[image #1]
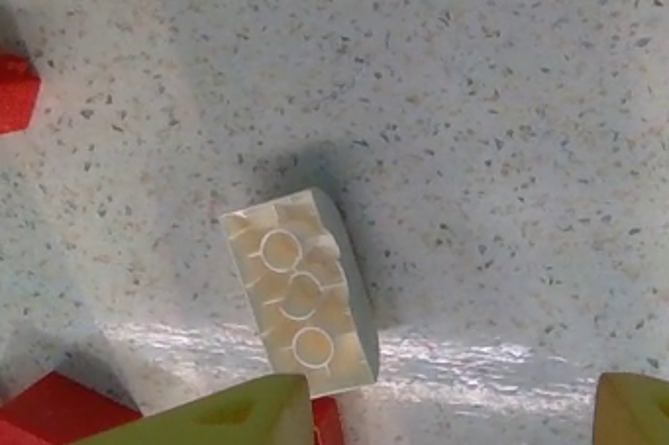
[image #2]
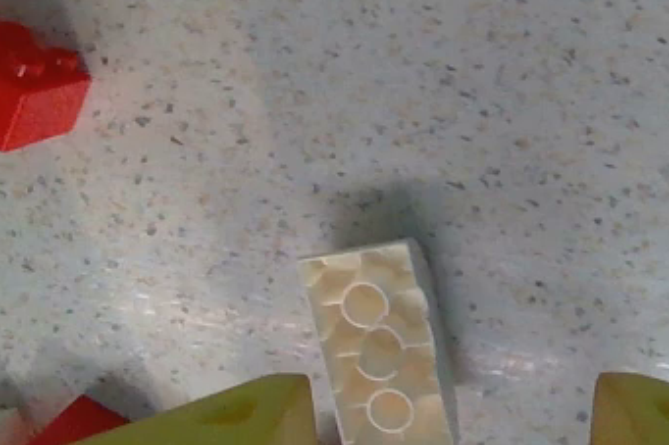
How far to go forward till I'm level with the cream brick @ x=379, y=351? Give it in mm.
For the fingertips to be even with the cream brick @ x=379, y=351, the arm must advance 95mm.
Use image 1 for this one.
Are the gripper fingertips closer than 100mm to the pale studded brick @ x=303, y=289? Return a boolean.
False
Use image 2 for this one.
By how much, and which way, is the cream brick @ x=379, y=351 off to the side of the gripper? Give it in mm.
Measured sideways from the fingers, the position of the cream brick @ x=379, y=351 is 19mm left.
